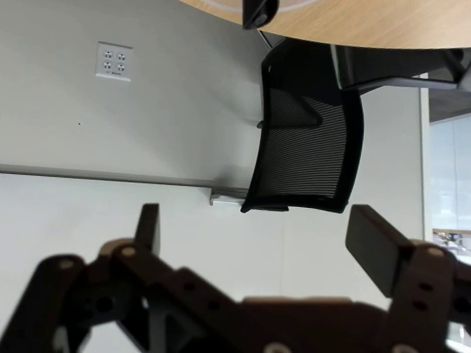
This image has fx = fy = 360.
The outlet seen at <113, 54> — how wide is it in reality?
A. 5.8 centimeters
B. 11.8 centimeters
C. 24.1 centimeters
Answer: B
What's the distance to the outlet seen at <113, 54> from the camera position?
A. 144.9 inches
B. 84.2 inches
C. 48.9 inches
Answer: C
